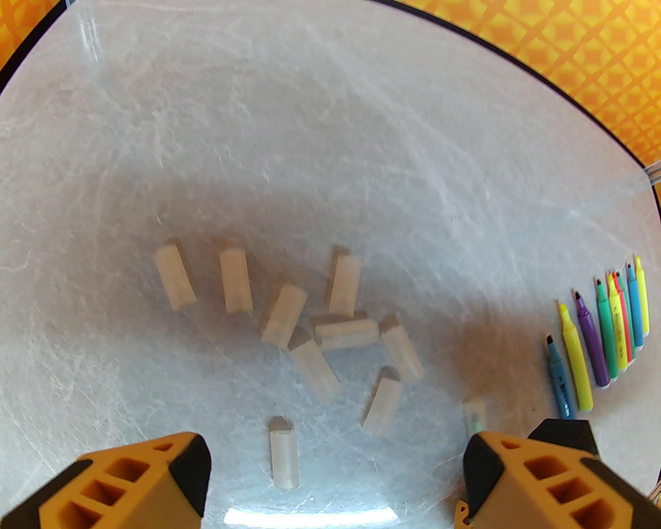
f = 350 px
| the blue pen seen at (556, 368) approach depth from the fingertips | 115 millimetres |
| fingertips to the yellow pen seen at (572, 342) along approach axis | 133 millimetres |
| the yellow pen seen at (572, 342) left-right relation to gripper | right |
| the blue pen seen at (556, 368) lateral offset from the jaws | 213 millimetres right |
